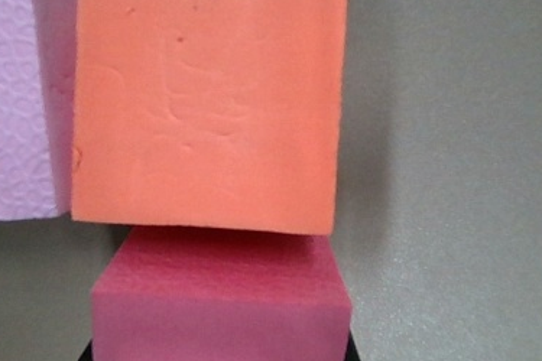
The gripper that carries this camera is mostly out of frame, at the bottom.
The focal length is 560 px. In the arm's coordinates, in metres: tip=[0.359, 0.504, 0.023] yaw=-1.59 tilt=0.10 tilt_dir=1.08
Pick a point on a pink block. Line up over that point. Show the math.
Pink block: at (220, 325)
Spot straight below the gripper: (223, 347)
Gap right in the picture ~ 0.006 m
Gap up in the picture ~ 0.025 m
Picture right, in the arm's axes = (cos(yaw), sin(yaw)) = (cos(-1.59), sin(-1.59)) = (-0.019, -1.000)
Picture up, in the arm's axes = (-sin(yaw), cos(yaw)) = (1.000, -0.019)
Move = gap right * picture right + gap up * picture up = 0.006 * (-0.019, -1.000) + 0.025 * (1.000, -0.019) = (0.025, -0.006) m
Goal = tip + move = (0.359, 0.504) + (0.025, -0.006) = (0.384, 0.498) m
Distance to move = sqrt(0.025**2 + (-0.006)**2) = 0.026 m
Already lined up (within 0.02 m)? 0.026 >= 0.02, so no
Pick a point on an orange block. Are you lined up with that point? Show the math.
Orange block: at (207, 87)
Spot straight below the gripper: (223, 347)
Gap right in the picture ~ 0.002 m
Gap up in the picture ~ 0.075 m
Picture right, in the arm's axes = (cos(yaw), sin(yaw)) = (cos(-1.59), sin(-1.59)) = (-0.019, -1.000)
Picture up, in the arm's axes = (-sin(yaw), cos(yaw)) = (1.000, -0.019)
Move = gap right * picture right + gap up * picture up = 0.002 * (-0.019, -1.000) + 0.075 * (1.000, -0.019) = (0.075, -0.003) m
Goal = tip + move = (0.359, 0.504) + (0.075, -0.003) = (0.434, 0.501) m
Distance to move = sqrt(0.075**2 + (-0.003)**2) = 0.075 m
Lined up (within 0.02 m)? 0.075 >= 0.02, so no
